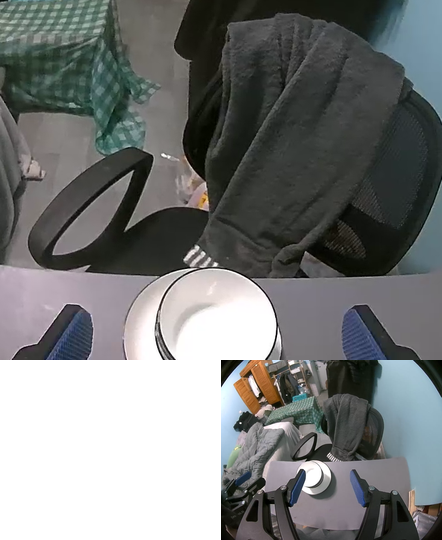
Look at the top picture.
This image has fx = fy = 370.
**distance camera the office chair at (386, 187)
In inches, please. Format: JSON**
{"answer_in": 21.7}

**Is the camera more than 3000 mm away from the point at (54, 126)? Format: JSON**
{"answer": false}

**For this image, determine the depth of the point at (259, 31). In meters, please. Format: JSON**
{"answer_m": 0.530}

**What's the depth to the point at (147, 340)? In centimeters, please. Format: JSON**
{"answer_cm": 35.1}

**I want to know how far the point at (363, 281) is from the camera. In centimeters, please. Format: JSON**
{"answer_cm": 49.6}

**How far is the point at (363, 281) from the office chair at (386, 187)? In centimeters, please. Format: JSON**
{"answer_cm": 15.9}

